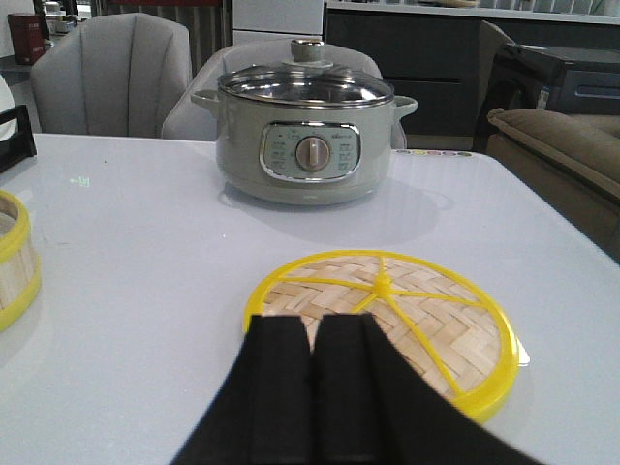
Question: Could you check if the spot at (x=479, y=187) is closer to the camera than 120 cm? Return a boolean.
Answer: True

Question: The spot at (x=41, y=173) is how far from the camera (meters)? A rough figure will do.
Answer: 0.69 m

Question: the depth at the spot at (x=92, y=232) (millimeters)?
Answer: 539 mm

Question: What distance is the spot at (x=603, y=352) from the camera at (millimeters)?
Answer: 403 mm

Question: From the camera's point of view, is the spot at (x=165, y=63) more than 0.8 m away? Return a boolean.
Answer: True

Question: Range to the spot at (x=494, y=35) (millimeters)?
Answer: 2327 mm

